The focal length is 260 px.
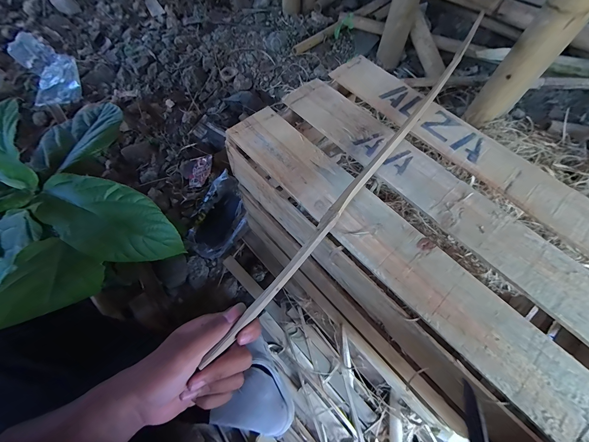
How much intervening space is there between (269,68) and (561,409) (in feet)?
3.849

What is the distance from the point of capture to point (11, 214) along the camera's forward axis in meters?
0.410

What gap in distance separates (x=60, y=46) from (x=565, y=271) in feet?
5.454

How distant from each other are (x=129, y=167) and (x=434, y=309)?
950 millimetres

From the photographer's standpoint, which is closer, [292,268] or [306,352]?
[292,268]

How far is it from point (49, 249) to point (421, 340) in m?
0.543

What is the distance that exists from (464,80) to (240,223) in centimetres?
107.0

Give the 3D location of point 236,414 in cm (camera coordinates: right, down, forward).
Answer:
(-11.1, 36.9, 50.1)

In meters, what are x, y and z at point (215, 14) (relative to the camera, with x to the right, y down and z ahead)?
(-0.341, -0.887, 1.131)

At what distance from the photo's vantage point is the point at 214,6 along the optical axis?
3.701 ft

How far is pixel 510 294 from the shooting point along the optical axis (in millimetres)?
631

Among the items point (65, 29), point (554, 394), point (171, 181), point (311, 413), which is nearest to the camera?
point (554, 394)

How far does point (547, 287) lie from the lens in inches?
13.05

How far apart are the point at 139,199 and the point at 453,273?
1.541 feet

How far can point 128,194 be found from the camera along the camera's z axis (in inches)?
16.24

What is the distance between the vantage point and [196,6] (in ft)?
3.735

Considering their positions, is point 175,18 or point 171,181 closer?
point 171,181

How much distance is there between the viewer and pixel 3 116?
34.9 centimetres

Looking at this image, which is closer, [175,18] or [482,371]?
[482,371]

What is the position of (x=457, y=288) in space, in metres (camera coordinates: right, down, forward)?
(0.205, 0.085, 0.329)

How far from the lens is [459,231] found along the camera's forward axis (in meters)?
0.364

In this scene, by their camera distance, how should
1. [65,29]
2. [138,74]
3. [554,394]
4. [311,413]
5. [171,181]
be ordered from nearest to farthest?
[554,394]
[311,413]
[171,181]
[138,74]
[65,29]

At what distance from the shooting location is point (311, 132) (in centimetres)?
57.7
